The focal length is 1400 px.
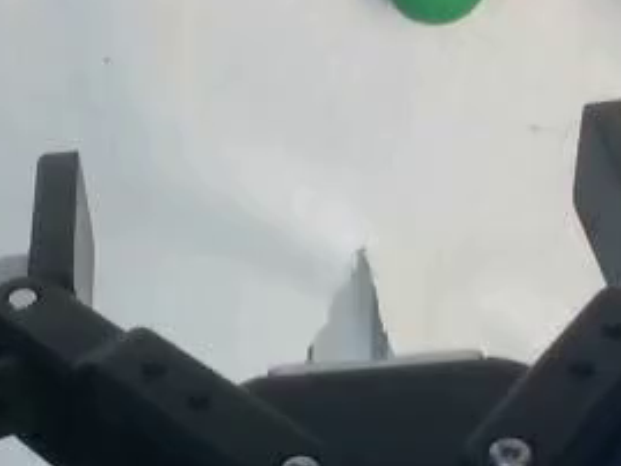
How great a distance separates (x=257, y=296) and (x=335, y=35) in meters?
0.160

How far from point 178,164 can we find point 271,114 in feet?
0.170

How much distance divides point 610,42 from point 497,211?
0.101m

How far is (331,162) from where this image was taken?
2.210 feet

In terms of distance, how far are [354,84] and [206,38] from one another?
2.80 inches

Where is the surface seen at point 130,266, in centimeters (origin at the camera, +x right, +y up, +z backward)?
(-9.1, -1.7, -70.8)

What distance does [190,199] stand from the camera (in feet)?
2.237

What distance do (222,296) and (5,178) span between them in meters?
0.132

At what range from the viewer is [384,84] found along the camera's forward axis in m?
0.646

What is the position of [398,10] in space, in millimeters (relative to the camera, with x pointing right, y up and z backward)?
(37, 95, -621)

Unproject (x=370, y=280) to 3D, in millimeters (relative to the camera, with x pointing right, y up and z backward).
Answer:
(31, -24, -721)

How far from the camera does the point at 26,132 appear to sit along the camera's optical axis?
0.648 meters

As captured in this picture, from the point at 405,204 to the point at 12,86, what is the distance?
0.198m

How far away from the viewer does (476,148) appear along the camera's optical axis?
2.213 ft

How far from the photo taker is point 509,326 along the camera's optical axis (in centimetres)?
75.4

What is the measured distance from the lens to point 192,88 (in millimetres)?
640

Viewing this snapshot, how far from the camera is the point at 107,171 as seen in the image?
0.667 meters

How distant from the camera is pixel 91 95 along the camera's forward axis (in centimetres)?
63.7
